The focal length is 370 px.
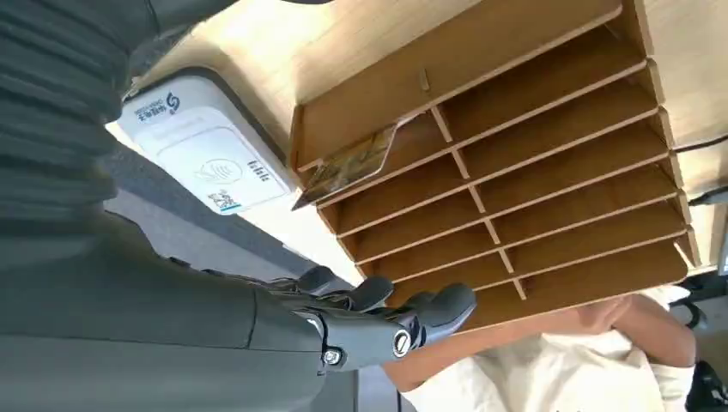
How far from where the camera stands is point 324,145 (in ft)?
0.789

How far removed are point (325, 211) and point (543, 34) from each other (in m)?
0.164

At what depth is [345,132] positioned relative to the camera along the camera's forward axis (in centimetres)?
23.4

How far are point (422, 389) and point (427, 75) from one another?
1.906 feet

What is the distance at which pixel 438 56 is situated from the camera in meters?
0.222

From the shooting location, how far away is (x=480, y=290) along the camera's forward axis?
28.7cm

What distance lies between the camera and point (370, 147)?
0.206 meters

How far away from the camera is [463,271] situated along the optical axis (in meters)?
0.273

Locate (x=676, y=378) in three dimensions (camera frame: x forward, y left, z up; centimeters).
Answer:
(80.8, -68.6, -37.2)

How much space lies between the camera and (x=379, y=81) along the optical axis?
0.795 feet

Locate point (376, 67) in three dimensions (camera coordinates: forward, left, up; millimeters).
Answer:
(251, -8, 96)

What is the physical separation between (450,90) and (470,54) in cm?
2.6

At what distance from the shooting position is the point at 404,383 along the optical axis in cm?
63.4

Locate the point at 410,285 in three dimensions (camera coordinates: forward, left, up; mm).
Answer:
(291, -36, -60)

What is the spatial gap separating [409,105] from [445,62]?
0.110 ft

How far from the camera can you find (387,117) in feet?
0.720
